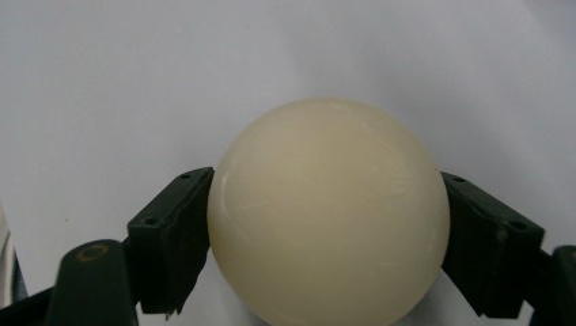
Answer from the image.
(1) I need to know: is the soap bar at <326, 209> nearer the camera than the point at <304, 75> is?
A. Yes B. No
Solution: A. Yes
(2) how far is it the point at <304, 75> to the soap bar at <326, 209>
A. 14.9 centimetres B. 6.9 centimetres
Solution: B. 6.9 centimetres
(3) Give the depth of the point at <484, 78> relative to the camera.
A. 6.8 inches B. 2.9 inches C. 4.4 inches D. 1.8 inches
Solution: C. 4.4 inches
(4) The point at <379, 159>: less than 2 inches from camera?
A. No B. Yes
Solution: A. No
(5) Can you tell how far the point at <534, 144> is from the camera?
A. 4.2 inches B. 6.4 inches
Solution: A. 4.2 inches
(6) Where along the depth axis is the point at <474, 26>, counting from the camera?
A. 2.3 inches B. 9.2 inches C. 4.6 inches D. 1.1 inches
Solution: C. 4.6 inches
